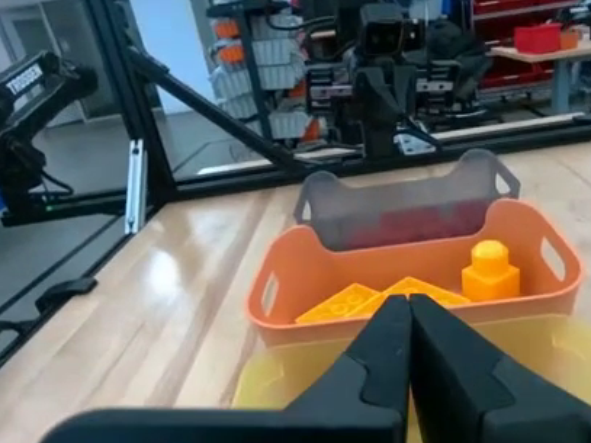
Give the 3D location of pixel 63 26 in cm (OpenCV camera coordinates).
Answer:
(-211.2, -178.9, 465.9)

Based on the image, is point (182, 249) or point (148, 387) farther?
point (182, 249)

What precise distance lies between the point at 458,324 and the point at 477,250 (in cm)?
26.5

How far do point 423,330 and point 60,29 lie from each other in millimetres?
5376

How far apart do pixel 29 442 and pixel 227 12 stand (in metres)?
2.58

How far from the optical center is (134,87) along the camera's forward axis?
72.1 centimetres

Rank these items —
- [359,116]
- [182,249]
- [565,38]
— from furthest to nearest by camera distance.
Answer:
[565,38] → [182,249] → [359,116]

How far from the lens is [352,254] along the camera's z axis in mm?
382

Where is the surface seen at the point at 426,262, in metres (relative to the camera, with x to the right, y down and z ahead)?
(0.106, 0.033, 0.371)

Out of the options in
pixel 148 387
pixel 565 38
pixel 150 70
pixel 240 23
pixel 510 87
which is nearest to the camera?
pixel 148 387

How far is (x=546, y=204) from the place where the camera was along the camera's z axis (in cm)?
50.0

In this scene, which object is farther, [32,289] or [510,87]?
[510,87]

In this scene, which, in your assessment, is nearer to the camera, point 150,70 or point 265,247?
point 265,247

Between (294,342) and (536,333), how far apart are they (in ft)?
0.43

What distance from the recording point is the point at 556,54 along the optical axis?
196.6 centimetres

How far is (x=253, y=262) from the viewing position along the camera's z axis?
52.5 cm

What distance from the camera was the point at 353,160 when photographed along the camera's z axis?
0.73 meters

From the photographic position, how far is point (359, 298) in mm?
363

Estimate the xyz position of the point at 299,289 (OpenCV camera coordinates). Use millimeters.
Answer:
(4, 54, 375)

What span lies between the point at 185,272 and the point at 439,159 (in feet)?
1.32

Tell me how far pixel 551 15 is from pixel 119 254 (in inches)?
157.85

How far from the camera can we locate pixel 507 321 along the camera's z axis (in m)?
0.24

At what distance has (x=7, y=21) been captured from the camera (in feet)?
14.93
